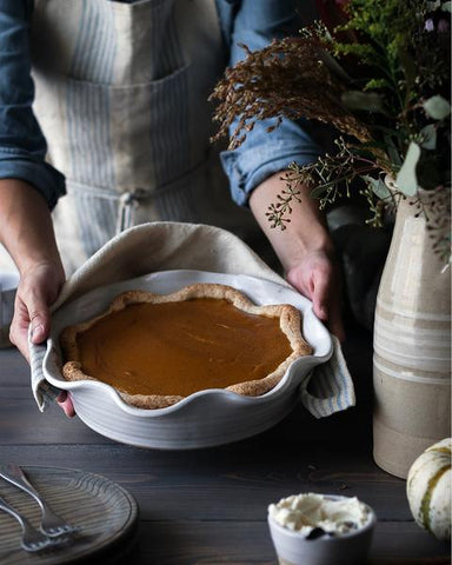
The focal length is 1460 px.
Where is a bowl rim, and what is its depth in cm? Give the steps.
Position in the image: (327, 538)
Opposite edges: (271, 527), (376, 518)
Size in the image = √((376 - 271)² + (527 - 518)²) = 105 px
Real size ≈ 8.5 cm
Depth = focal length × real size / size in the image = 1460 × 8.5 / 105 = 118.2 cm
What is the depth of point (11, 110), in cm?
178.6
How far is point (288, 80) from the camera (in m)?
1.266
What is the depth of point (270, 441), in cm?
143.2
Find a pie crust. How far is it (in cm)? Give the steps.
Position in the image: (187, 296)
Opposite edges: (62, 347), (300, 333)
Size in the image = √((300 - 62)² + (347 - 333)²) = 238 px
Real size ≈ 24.5 cm
Depth = focal length × real size / size in the image = 1460 × 24.5 / 238 = 150.3 cm
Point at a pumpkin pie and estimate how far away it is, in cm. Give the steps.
Position in the image: (185, 345)
Opposite edges: (62, 352), (303, 338)
Size in the image = √((303 - 62)² + (352 - 338)²) = 241 px
Real size ≈ 24.4 cm
Depth = focal length × real size / size in the image = 1460 × 24.4 / 241 = 147.8 cm
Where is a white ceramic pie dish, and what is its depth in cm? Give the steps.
Position in the image: (200, 405)
Opposite edges: (50, 381), (330, 356)
Size in the image = √((330 - 50)² + (381 - 356)²) = 281 px
Real size ≈ 26.5 cm
Depth = focal length × real size / size in the image = 1460 × 26.5 / 281 = 137.7 cm
